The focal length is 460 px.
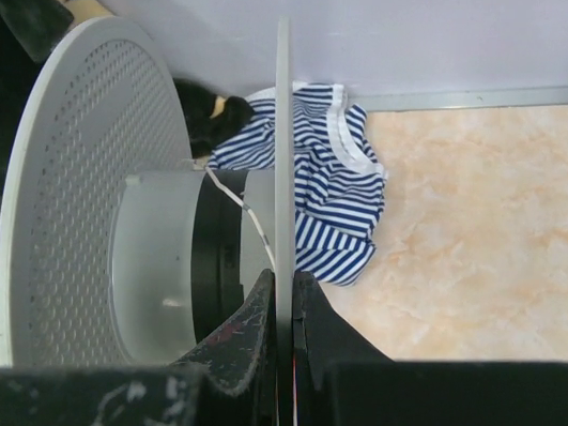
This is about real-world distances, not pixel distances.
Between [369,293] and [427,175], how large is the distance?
146mm

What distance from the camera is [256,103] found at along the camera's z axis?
55.5cm

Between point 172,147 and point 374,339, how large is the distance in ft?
1.048

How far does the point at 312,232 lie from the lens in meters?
0.457

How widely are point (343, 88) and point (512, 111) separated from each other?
195 mm

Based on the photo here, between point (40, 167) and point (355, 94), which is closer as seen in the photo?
point (40, 167)

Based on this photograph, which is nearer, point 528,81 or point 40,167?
point 40,167

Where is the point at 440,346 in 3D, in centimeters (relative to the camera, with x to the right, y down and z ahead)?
(15.1, 12.9, 44.0)

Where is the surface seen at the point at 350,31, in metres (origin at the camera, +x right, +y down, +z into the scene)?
(0.070, -0.191, 0.484)

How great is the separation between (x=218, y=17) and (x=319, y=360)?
47.3 cm

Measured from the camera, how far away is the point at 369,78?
1.792 ft

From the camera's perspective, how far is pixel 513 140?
19.56 inches

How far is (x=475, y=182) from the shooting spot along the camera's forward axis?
49.0 cm

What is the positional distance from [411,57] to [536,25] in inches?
4.99

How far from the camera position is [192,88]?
559mm

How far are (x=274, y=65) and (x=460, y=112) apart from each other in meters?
0.222

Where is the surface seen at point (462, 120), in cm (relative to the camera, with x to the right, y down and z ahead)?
(20.4, -10.5, 51.8)

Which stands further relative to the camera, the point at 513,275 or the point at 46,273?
the point at 513,275

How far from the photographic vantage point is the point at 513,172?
1.590 ft

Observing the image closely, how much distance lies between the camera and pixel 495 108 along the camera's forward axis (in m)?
0.515

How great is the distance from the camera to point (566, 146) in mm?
483

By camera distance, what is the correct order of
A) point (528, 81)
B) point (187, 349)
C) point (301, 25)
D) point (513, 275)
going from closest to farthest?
1. point (187, 349)
2. point (513, 275)
3. point (301, 25)
4. point (528, 81)

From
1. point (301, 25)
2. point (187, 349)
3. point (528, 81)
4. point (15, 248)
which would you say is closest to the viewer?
point (15, 248)
